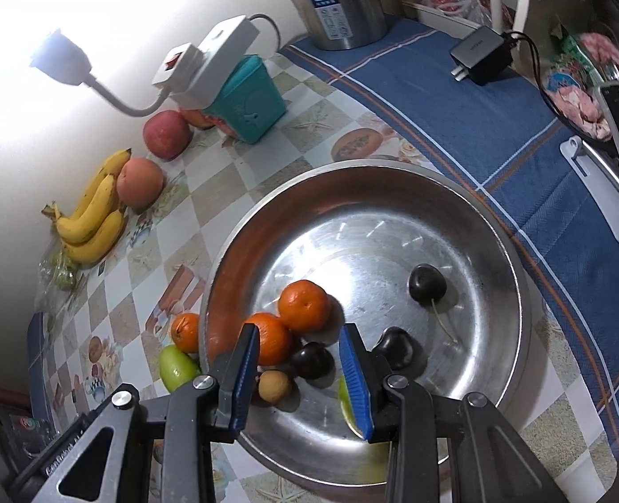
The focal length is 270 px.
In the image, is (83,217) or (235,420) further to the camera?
(83,217)

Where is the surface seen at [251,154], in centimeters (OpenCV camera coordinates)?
(-6.5, -11.0, 29.0)

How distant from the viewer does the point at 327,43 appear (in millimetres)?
316

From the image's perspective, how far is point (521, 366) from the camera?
0.110 meters

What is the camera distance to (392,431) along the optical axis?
0.063 metres

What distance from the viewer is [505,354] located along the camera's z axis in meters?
0.124

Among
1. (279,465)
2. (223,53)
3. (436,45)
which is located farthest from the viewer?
(436,45)

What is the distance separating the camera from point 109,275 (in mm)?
322

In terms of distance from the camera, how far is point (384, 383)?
0.077 m

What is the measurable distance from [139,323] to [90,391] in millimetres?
182

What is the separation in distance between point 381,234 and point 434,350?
0.095 metres

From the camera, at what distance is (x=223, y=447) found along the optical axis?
0.606ft

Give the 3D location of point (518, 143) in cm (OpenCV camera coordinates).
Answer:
(19.4, -10.1, 18.3)

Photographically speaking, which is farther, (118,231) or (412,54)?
(118,231)

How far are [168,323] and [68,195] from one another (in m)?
0.374

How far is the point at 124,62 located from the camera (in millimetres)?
271

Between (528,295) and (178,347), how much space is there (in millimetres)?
265

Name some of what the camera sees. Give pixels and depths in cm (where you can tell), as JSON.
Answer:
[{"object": "small brown fruit", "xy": [273, 384], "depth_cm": 17.2}, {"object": "green fruit", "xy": [345, 404]}, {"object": "charger", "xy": [483, 55]}, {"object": "stand", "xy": [599, 191]}, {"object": "steel flask", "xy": [342, 0]}, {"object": "steel bowl", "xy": [387, 166], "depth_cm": 18.5}]
